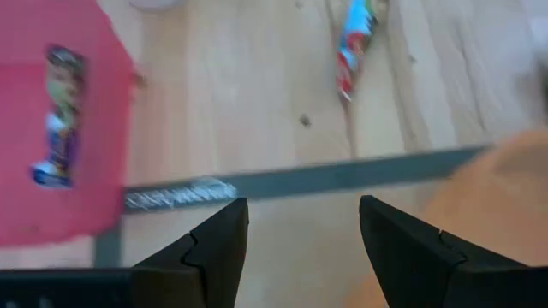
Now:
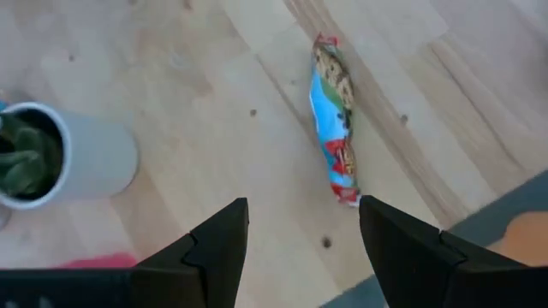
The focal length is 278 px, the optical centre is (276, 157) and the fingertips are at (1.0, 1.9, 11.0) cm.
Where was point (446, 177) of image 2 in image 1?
[425, 113]
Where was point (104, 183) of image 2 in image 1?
out of view
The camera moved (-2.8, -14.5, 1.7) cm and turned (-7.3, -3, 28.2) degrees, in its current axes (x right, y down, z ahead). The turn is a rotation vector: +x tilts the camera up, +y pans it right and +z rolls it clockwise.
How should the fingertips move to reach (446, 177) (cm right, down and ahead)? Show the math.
Match in image 1: (425, 113)
Lens distortion: small
With the camera's turn undone = (425, 113) rotated by (7.3, 3, -28.2) degrees = (400, 1)
Parallax in y = 1 − 177 = -176 px
Pixels from centre = 1 − 157 = -156 px
Depth = (focal length × move down − pixels from centre × move ahead) / parallax = (278 × (-14.5) − (-156) × 1.7) / (-176) = (-4031 − (-265.2)) / (-176) = -3765.8 / (-176) = 21.4 cm
Right of the camera ≈ 13.3 cm
Down from the camera ≈ 1.6 cm
From the fingertips = (right, down, depth) − fingertips = (13.3, 1.6, 21.4) − (1.0, 1.9, 11.0) = (12.3, -0.3, 10.4) cm
Between the fingers? no
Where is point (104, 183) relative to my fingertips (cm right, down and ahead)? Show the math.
Match in image 1: out of view, so can't triangulate
Estimated depth ≈ 22.5 cm
Right of the camera ≈ -14.1 cm
Down from the camera ≈ 2.2 cm
From the fingertips = (right, down, depth) − fingertips = (-14.1, 2.2, 22.5) − (1.0, 1.9, 11.0) = (-15.1, 0.3, 11.5) cm
Between the fingers? no
